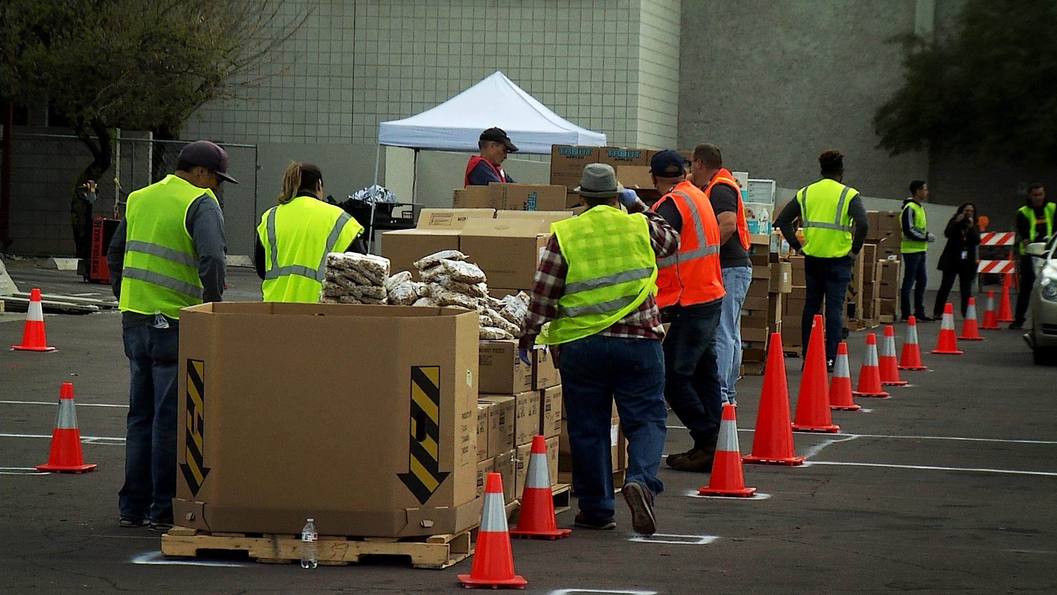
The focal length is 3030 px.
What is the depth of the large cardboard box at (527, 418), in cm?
1600.0
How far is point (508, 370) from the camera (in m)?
15.625
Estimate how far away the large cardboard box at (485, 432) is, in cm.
1471.1
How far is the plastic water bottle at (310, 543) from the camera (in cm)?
1335.9
